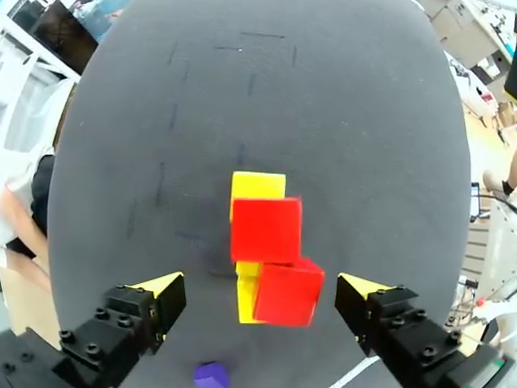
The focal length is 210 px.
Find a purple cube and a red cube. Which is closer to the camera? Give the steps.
Purple cube: pixel (211, 375), depth ~ 17.5 cm
Red cube: pixel (266, 224), depth ~ 9.2 cm
Comparison: 9.2 < 17.5
Closer: red cube
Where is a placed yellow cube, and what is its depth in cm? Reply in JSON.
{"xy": [248, 185], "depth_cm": 12.7}
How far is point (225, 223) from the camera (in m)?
0.209
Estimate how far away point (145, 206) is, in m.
0.207
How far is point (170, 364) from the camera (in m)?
0.198
